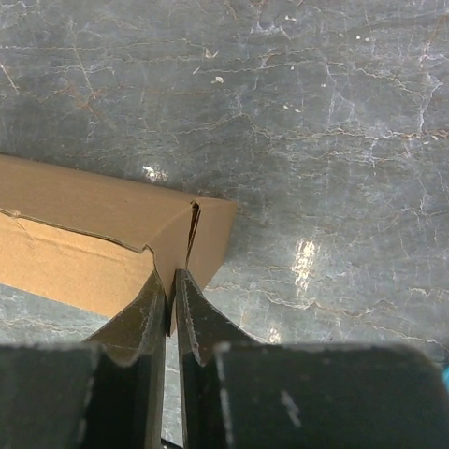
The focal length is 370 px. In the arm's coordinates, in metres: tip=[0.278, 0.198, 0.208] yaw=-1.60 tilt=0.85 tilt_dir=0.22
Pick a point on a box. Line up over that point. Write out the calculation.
Box: pixel (37, 229)
Going straight down, the gripper lands at: (171, 276)
Error right in the picture ≈ -0.065 m
Error up in the picture ≈ 0.018 m
Picture right, in the arm's axes = (cos(yaw), sin(yaw)) = (cos(-1.60), sin(-1.60)) = (-0.029, -1.000)
Picture up, in the arm's axes = (-sin(yaw), cos(yaw)) = (1.000, -0.029)
Move = error right * picture right + error up * picture up = -0.065 * (-0.029, -1.000) + 0.018 * (1.000, -0.029) = (0.020, 0.064) m
Goal = tip + move = (0.278, 0.198) + (0.020, 0.064) = (0.298, 0.262) m
Distance to move = sqrt(0.020^2 + 0.064^2) = 0.067 m
Already lined up (within 0.02 m)? 0.067 >= 0.02, so no
